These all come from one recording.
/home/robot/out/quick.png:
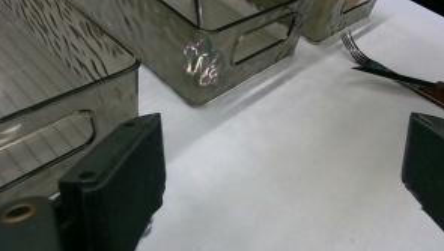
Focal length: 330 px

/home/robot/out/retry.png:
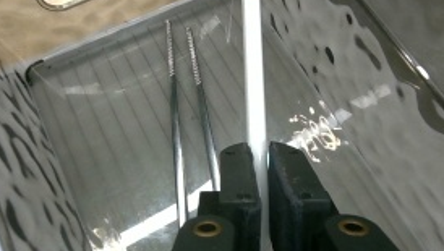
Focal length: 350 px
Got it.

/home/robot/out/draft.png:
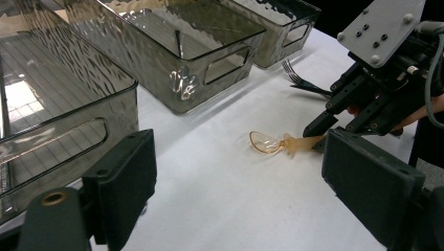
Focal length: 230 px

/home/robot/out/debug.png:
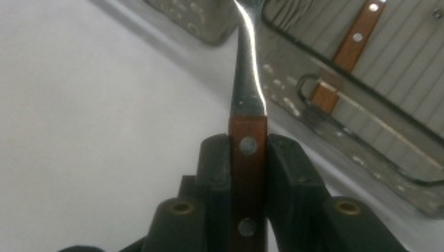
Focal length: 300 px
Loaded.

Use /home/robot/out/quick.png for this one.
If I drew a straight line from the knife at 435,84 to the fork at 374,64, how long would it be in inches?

2.8

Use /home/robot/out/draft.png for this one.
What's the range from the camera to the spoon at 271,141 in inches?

10.7

